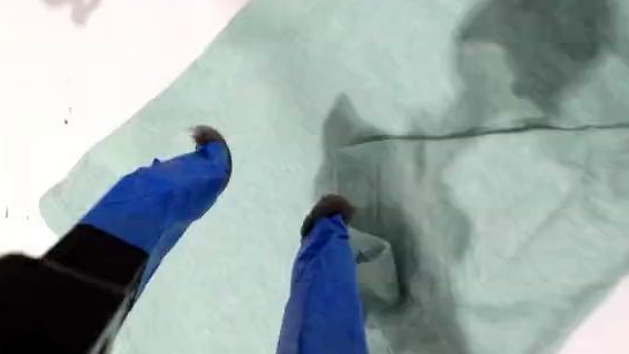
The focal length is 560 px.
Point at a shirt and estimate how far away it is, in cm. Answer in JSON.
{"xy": [423, 200], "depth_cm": 24.9}
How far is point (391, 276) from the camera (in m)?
0.26
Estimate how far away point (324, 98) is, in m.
0.27
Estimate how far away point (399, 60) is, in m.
0.25
